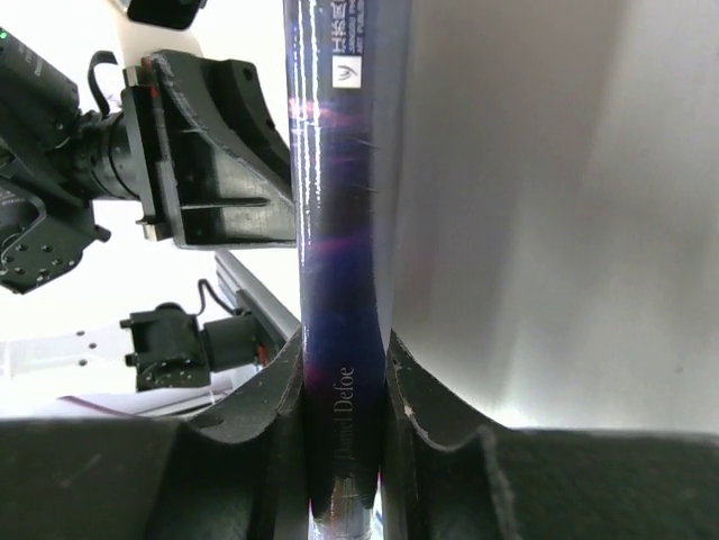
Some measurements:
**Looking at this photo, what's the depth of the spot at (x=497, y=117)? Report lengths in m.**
0.155

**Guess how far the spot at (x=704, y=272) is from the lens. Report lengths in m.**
0.105

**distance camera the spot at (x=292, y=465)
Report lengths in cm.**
8.6

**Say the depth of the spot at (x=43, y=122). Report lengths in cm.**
24.8

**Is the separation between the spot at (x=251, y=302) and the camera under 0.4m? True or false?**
False

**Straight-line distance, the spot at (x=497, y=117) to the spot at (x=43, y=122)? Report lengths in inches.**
9.8

